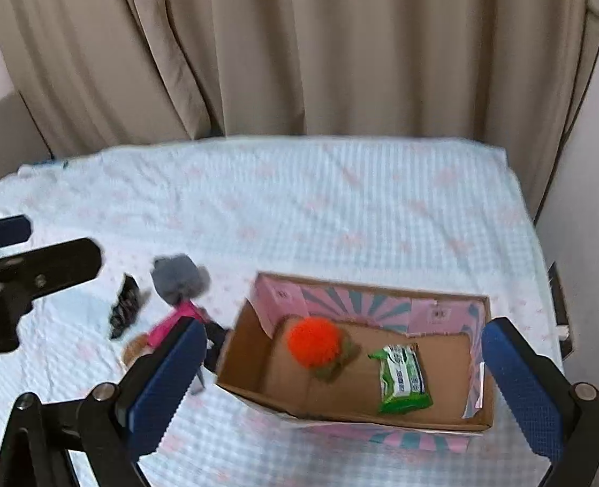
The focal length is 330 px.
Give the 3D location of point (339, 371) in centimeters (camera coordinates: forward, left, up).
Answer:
(42.2, -5.0, -17.4)

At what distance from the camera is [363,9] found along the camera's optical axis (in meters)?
0.587

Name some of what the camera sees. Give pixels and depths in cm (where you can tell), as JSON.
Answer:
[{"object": "cardboard box", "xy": [260, 391]}, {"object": "green wipes pack", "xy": [402, 378], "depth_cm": 35.2}, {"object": "orange fluffy ball", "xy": [312, 342], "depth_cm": 40.0}, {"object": "magenta pouch", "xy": [169, 324]}]

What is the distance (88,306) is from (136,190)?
1.196ft

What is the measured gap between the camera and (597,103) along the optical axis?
412mm

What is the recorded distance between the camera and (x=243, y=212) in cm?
67.9

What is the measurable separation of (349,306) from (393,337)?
0.078 metres

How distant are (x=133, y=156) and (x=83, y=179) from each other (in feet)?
0.740

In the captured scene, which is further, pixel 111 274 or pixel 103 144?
pixel 103 144

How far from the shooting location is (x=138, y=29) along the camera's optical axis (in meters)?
0.716

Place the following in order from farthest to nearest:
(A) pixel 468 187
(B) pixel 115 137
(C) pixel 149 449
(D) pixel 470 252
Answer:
(B) pixel 115 137 > (A) pixel 468 187 > (D) pixel 470 252 > (C) pixel 149 449

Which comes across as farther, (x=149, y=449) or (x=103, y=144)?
(x=103, y=144)

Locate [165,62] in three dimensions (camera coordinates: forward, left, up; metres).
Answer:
(0.762, 0.392, 0.491)

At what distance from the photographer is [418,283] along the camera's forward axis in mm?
493

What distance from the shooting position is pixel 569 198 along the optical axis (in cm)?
57.1

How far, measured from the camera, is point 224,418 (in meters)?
0.411

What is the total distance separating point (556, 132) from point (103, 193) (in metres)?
1.246

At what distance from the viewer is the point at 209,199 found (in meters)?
0.733
